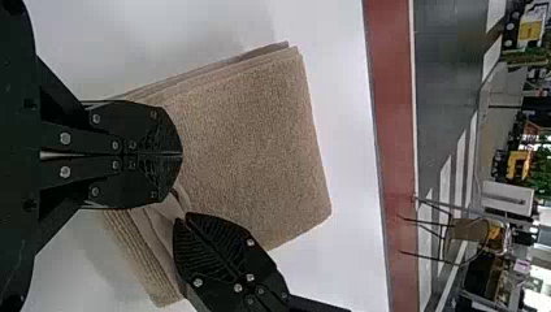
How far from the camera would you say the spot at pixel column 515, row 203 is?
6.18 m
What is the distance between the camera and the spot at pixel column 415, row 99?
2.98 m
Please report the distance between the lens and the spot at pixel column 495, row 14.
5.72 m
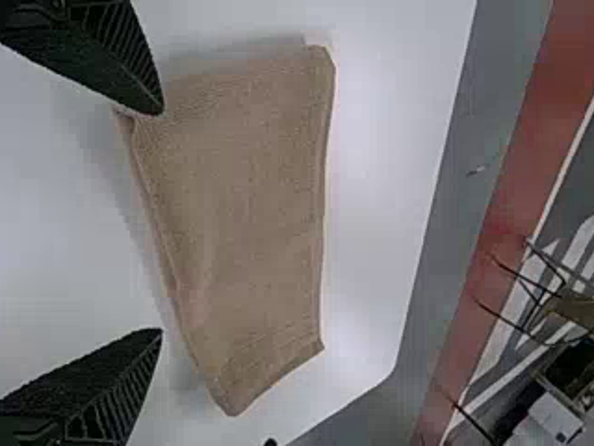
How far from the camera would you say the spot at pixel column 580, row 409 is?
7.54 m
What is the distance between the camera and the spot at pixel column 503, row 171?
2.38 m
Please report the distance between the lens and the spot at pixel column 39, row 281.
0.33 m
